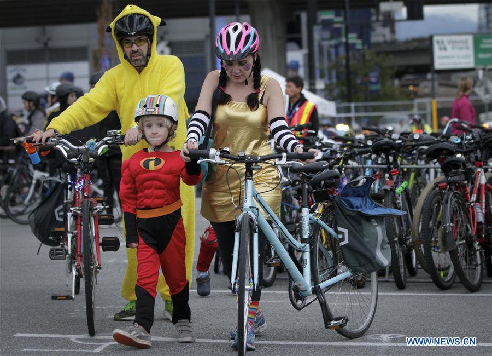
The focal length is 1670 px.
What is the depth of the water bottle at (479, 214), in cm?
1488.6
